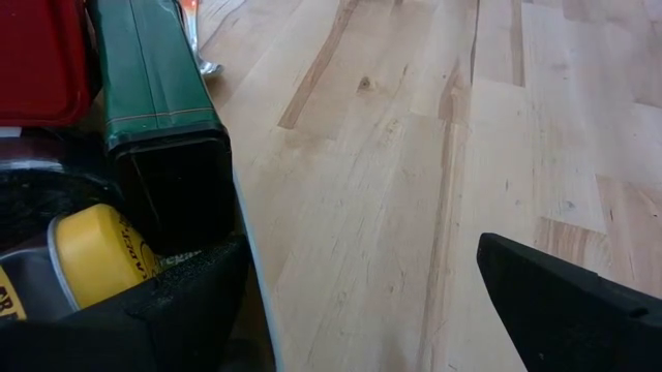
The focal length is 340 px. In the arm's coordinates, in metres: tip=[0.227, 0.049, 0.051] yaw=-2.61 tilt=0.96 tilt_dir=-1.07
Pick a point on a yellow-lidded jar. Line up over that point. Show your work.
Yellow-lidded jar: pixel (93, 234)
Where the gripper would land: (348, 306)
Offset right in the image ~ -0.065 m
Offset up in the image ~ -0.013 m (as if seen from straight overhead; perspective puts the point's pixel above the landing spot)
Image right, in the arm's axes = (cos(yaw), sin(yaw)) = (cos(-2.61), sin(-2.61)) = (-0.862, -0.507)
Image up, in the arm's axes = (-sin(yaw), cos(yaw)) = (0.507, -0.862)
Move = offset right * image right + offset up * image up = -0.065 * (-0.862, -0.507) + (-0.013) * (0.507, -0.862) = (0.049, 0.044) m
Goal = tip + move = (0.227, 0.049) + (0.049, 0.044) = (0.276, 0.093) m
Distance to move = sqrt(0.049**2 + 0.044**2) = 0.066 m
Lined up before moving (within 0.02 m)? 0.066 >= 0.02, so no
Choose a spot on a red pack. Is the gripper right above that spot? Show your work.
Red pack: pixel (47, 92)
Where the gripper would land: (348, 306)
Offset right in the image ~ -0.085 m
Offset up in the image ~ 0.022 m
Image right, in the arm's axes = (cos(yaw), sin(yaw)) = (cos(-2.61), sin(-2.61)) = (-0.862, -0.507)
Image up, in the arm's axes = (-sin(yaw), cos(yaw)) = (0.507, -0.862)
Move = offset right * image right + offset up * image up = -0.085 * (-0.862, -0.507) + 0.022 * (0.507, -0.862) = (0.084, 0.024) m
Goal = tip + move = (0.227, 0.049) + (0.084, 0.024) = (0.311, 0.073) m
Distance to move = sqrt(0.084**2 + 0.024**2) = 0.087 m
Lined up (within 0.02 m)? 0.087 >= 0.02, so no
